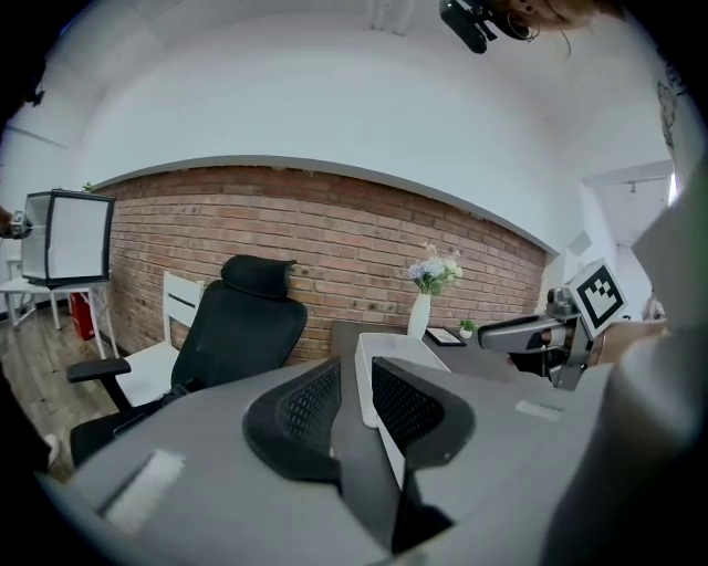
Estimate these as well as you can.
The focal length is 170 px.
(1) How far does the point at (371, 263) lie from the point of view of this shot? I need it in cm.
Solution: 77.4 centimeters.
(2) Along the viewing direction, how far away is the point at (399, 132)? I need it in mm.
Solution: 575 millimeters.
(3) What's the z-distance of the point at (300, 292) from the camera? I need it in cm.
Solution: 74.7 centimeters.
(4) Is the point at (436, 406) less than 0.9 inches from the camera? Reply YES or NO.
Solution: NO.
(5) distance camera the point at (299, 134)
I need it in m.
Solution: 0.531 meters.
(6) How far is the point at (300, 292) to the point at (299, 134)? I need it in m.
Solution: 0.685 meters.
